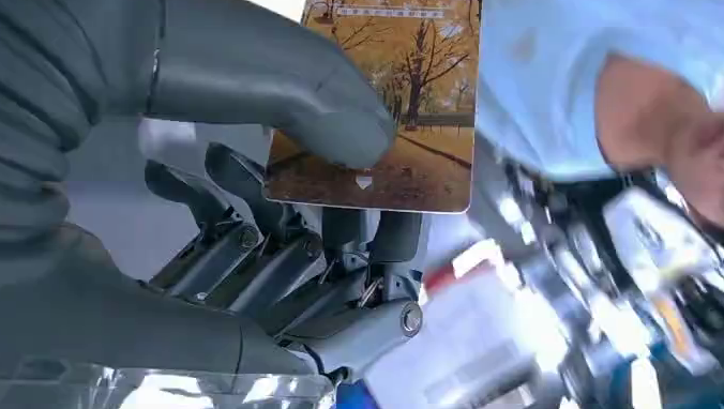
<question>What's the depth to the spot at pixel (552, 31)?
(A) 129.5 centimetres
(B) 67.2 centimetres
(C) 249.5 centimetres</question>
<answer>(B) 67.2 centimetres</answer>
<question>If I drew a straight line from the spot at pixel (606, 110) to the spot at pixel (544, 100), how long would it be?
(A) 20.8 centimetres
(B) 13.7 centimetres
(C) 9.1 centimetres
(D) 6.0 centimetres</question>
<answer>(C) 9.1 centimetres</answer>
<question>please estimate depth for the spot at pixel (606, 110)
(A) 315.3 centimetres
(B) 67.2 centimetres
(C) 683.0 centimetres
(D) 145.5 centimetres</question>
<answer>(B) 67.2 centimetres</answer>
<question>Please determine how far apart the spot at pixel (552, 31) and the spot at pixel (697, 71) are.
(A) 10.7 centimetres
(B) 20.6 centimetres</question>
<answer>(B) 20.6 centimetres</answer>
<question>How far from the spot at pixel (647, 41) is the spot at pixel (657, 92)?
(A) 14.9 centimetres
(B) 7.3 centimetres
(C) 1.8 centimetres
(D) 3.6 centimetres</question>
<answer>(B) 7.3 centimetres</answer>
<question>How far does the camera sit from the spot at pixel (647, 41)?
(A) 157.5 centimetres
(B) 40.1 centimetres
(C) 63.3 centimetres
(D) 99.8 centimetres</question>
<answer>(C) 63.3 centimetres</answer>
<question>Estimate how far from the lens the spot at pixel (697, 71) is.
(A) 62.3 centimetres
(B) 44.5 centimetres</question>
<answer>(A) 62.3 centimetres</answer>
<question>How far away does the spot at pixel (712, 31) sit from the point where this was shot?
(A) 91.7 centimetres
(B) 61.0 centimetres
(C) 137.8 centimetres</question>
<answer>(B) 61.0 centimetres</answer>
